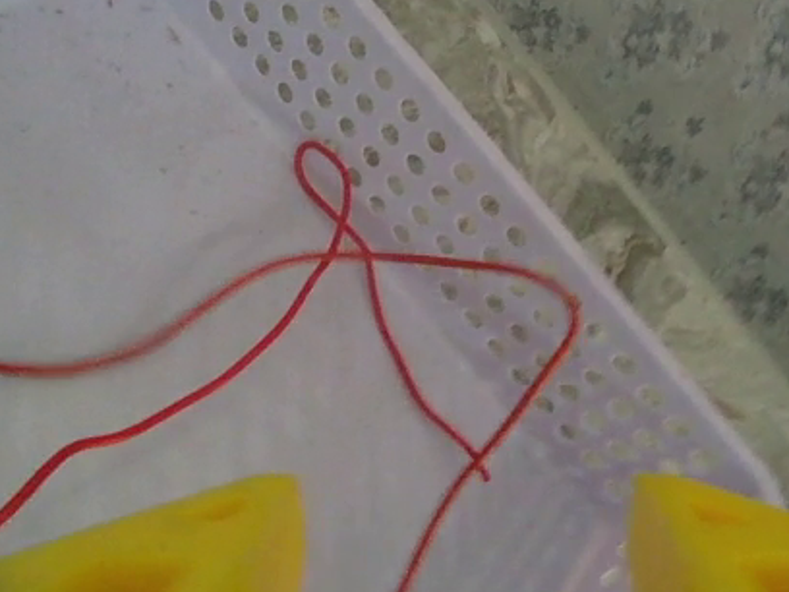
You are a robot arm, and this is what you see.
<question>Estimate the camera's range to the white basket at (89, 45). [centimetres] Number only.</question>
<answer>28.8</answer>
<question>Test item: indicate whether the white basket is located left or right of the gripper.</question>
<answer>left</answer>
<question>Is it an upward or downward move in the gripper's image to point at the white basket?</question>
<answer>up</answer>
